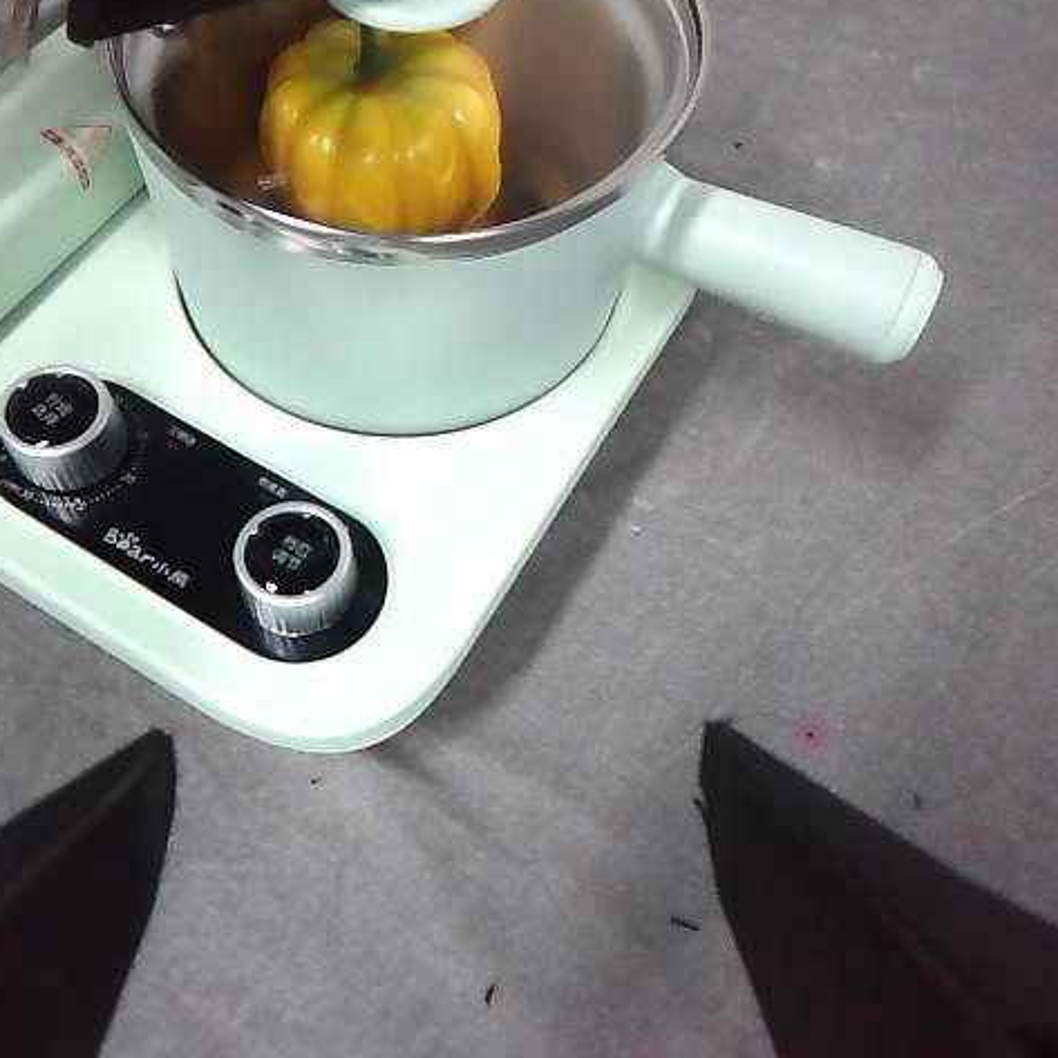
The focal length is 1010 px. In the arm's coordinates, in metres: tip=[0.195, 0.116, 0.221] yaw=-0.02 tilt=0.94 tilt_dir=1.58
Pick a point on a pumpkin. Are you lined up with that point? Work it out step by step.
Pumpkin: at (379, 121)
Where the gripper would land if lowered vertically: (452, 993)
Error right in the picture: about -0.022 m
Error up in the picture: about 0.230 m
Picture right, in the arm's axes = (cos(yaw), sin(yaw)) = (cos(-0.02), sin(-0.02)) = (1.000, -0.020)
Picture up, in the arm's axes = (-sin(yaw), cos(yaw)) = (0.020, 1.000)
Move = error right * picture right + error up * picture up = -0.022 * (1.000, -0.020) + 0.230 * (0.020, 1.000) = (-0.017, 0.230) m
Goal = tip + move = (0.195, 0.116) + (-0.017, 0.230) = (0.178, 0.346) m
Length of the move = sqrt((-0.017)^2 + 0.230^2) = 0.231 m
Lined up (within 0.02 m)? 0.231 >= 0.02, so no
